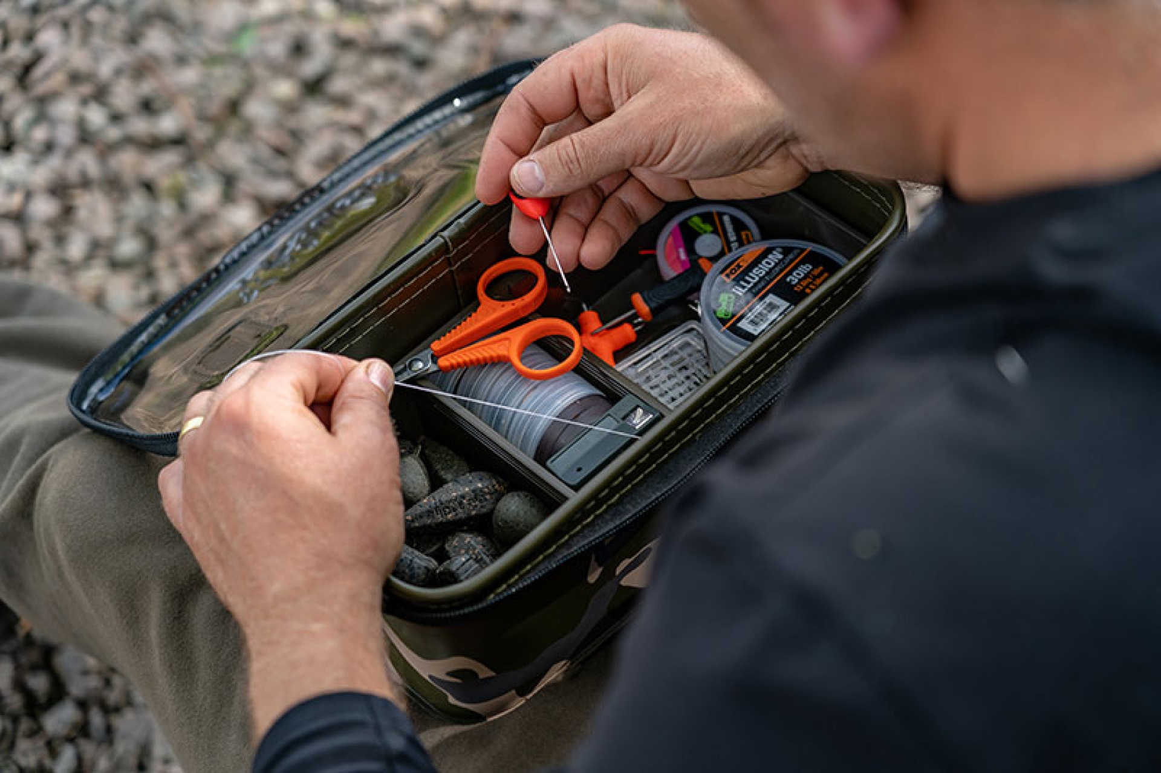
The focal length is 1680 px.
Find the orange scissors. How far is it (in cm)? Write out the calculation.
Location: (494, 320)
Opposite edges: (395, 374), (562, 320)
Apparent size = √((562 - 395)² + (374 - 320)²) = 176 px
True size ≈ 8.6 cm
Distance = focal length · true size / apparent size = 1680 · 8.6 / 176 = 82.1 cm
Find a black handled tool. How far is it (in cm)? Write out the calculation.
Location: (662, 296)
Opposite edges: (595, 335), (712, 266)
Apparent size = √((712 - 595)² + (335 - 266)²) = 136 px
True size ≈ 7.1 cm
Distance = focal length · true size / apparent size = 1680 · 7.1 / 136 = 87.7 cm
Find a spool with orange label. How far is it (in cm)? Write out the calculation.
Location: (759, 291)
Opposite edges: (705, 335), (820, 244)
Apparent size = √((820 - 705)² + (335 - 244)²) = 147 px
True size ≈ 7.4 cm
Distance = focal length · true size / apparent size = 1680 · 7.4 / 147 = 84.6 cm
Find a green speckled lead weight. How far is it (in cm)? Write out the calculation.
Location: (455, 504)
Opposite edges: (404, 526), (507, 483)
Apparent size = √((507 - 404)² + (526 - 483)²) = 112 px
True size ≈ 5.1 cm
Distance = focal length · true size / apparent size = 1680 · 5.1 / 112 = 76.5 cm
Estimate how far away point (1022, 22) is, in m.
0.523
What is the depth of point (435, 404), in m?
0.802
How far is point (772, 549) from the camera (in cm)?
52.5
